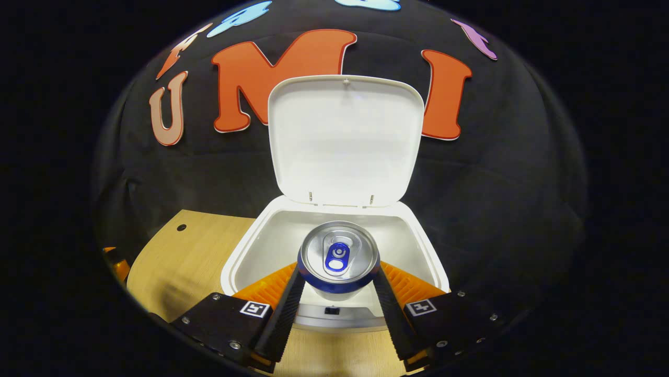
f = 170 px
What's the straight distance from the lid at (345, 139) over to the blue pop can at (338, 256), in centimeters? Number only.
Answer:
14.2
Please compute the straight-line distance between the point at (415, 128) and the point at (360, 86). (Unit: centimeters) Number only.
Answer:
8.3
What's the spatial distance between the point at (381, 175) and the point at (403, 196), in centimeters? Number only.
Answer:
31.1
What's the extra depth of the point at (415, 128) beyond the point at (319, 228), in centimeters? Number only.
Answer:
4.6
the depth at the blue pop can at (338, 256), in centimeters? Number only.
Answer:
10.8
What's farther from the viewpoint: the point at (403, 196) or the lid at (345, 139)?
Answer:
point at (403, 196)
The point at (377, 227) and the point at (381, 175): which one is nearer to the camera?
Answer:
point at (381, 175)
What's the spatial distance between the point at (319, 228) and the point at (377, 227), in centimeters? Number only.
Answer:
14.8
